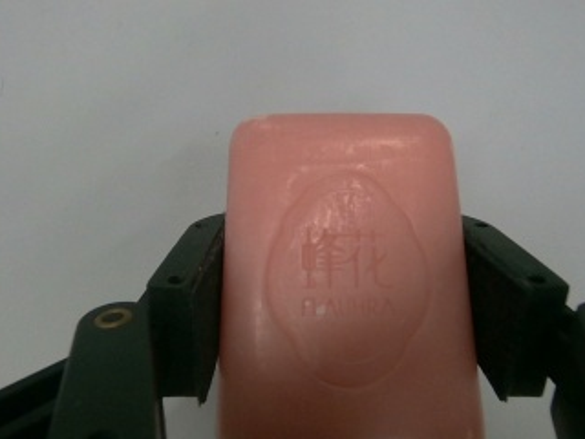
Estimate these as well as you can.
Compute the depth of point x=79, y=368 in camera coordinates. Approximately 0.056 m.
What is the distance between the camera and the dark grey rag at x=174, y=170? No dark grey rag in view, so I can't say.
From where this photo was taken, how far away is point x=205, y=26? Approximately 0.149 m.
Find a pink soap and give the pixel. x=344, y=275
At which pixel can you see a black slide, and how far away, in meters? I'd need a view that shows the black slide, and this one doesn't.
